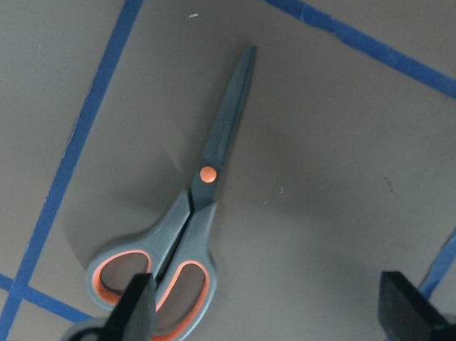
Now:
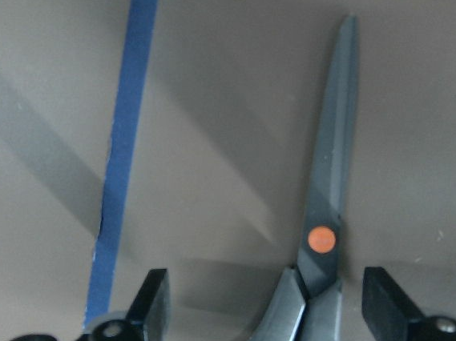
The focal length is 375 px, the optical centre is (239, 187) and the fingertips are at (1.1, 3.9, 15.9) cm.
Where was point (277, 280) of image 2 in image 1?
[177, 195]
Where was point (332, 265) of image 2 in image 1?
[211, 192]
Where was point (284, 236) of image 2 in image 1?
[187, 168]
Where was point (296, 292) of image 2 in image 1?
[186, 204]
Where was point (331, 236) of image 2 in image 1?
[214, 173]
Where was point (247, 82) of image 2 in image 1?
[184, 68]
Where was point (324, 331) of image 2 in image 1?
[198, 232]
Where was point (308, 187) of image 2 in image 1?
[207, 141]
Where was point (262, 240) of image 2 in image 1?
[173, 167]
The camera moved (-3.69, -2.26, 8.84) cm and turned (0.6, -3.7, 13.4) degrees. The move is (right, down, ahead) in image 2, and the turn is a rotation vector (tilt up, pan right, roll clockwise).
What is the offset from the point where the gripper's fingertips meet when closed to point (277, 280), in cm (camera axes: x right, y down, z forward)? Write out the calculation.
Same point in image 1: (177, 195)
Lens distortion: small
Corrected for the turn = (177, 195) rotated by (-0.6, 3.7, -13.4) degrees = (205, 210)
Parallax in x = 205 - 277 = -72 px
Pixels from centre = 205 - 239 = -34 px
Depth = (focal length * move right - pixels from centre * move ahead) / parallax = (375 * (-3.69) - (-34) * 8.84) / (-72) = (-1383.75 - (-300.56)) / (-72) = -1083.19 / (-72) = 15.0 cm
Right of the camera = (x - centre x) * depth / focal length = (277 - 239) * 15.0 / 375 = 1.5 cm
Down from the camera = (y - centre y) * depth / focal length = (280 - 187) * 15.0 / 375 = 3.7 cm
From the fingertips = (right, down, depth) - fingertips = (1.5, 3.7, 15.0) - (1.1, 3.9, 15.9) = (0.4, -0.2, -0.9) cm
Would the fingertips close on that exact spot? yes
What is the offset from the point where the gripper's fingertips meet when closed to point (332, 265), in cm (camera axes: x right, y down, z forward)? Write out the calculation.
Same point in image 1: (211, 192)
Lens distortion: small
Corrected for the turn = (211, 192) rotated by (-0.6, 3.7, -13.4) degrees = (237, 199)
Parallax in x = 237 - 332 = -95 px
Pixels from centre = 237 - 239 = -2 px
Depth = (focal length * move right - pixels from centre * move ahead) / parallax = (375 * (-3.69) - (-2) * 8.84) / (-95) = (-1383.75 - (-17.68)) / (-95) = -1366.07 / (-95) = 14.4 cm
Right of the camera = (x - centre x) * depth / focal length = (332 - 239) * 14.4 / 375 = 3.6 cm
Down from the camera = (y - centre y) * depth / focal length = (265 - 187) * 14.4 / 375 = 3.0 cm
From the fingertips = (right, down, depth) - fingertips = (3.6, 3.0, 14.4) - (1.1, 3.9, 15.9) = (2.5, -0.9, -1.5) cm
Would the fingertips close on that exact spot? maybe
